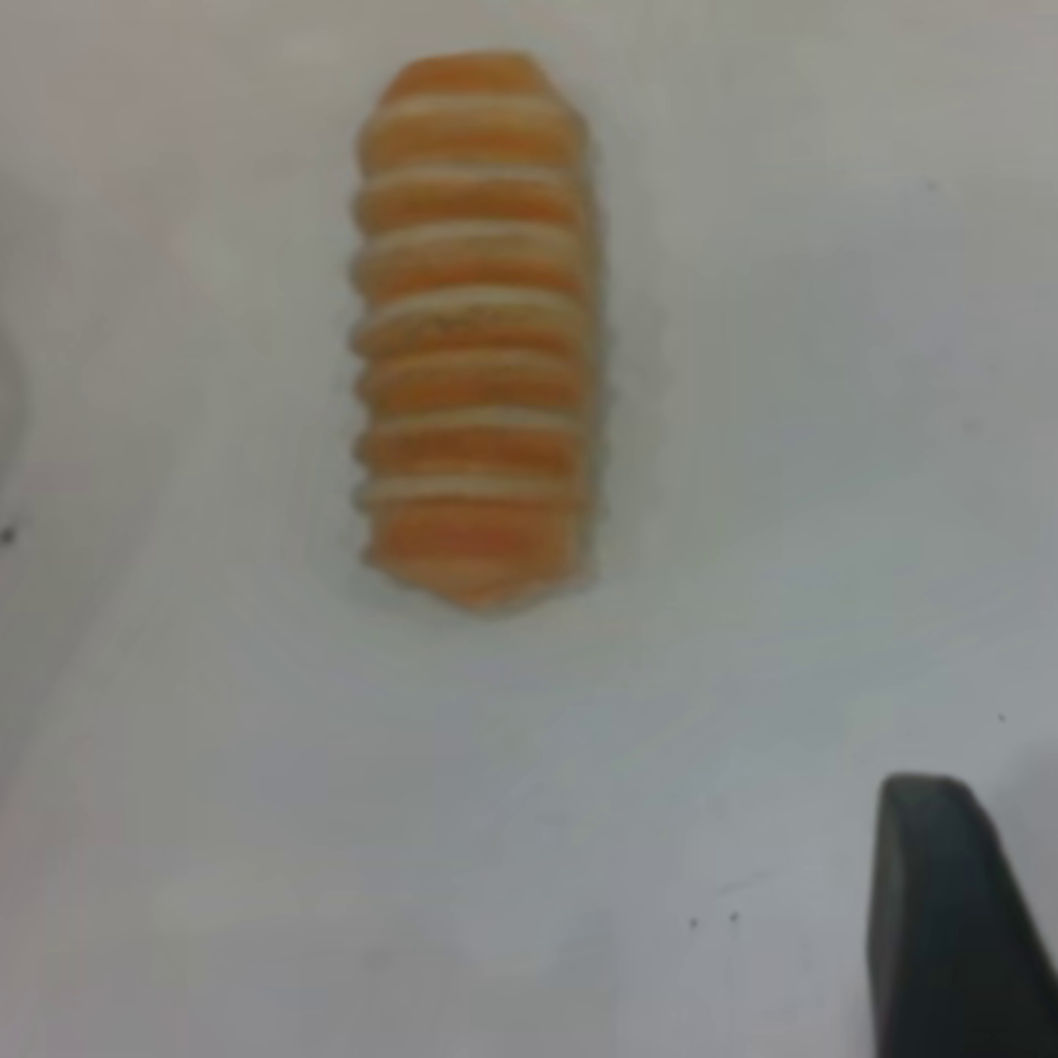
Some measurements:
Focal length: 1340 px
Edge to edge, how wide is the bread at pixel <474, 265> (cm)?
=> 6.0
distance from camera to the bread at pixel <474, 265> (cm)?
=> 33.1
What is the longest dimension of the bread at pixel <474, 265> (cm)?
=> 14.8
